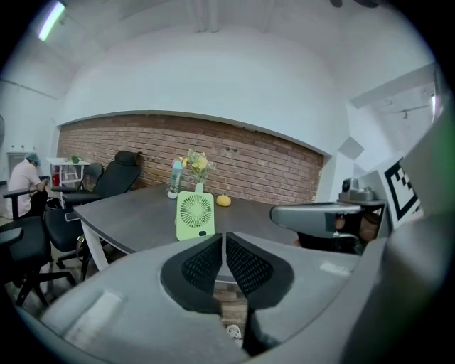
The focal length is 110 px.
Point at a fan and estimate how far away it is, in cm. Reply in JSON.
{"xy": [195, 214], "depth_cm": 34.9}
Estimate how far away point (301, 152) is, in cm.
100.8
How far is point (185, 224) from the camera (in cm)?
32.4
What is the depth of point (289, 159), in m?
1.01
